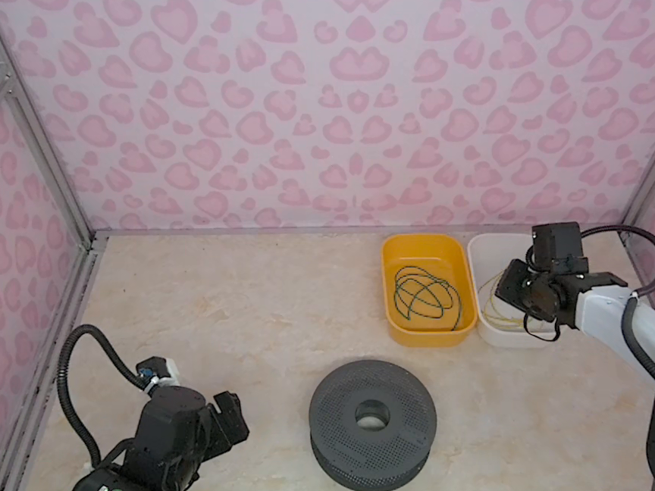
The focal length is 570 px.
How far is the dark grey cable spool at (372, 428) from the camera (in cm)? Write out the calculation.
Opposite edges: (306, 428), (437, 428)
True size ≈ 20.1 cm
Size in pixels = 437 - 306 = 131 px
Distance from the camera = focal length · true size / size in pixels = 570 · 20.1 / 131 = 87.5 cm
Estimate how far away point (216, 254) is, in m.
1.203
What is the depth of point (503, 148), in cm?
111.1
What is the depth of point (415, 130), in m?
1.077
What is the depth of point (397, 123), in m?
1.073
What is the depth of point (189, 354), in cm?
104.8
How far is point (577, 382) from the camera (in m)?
1.004
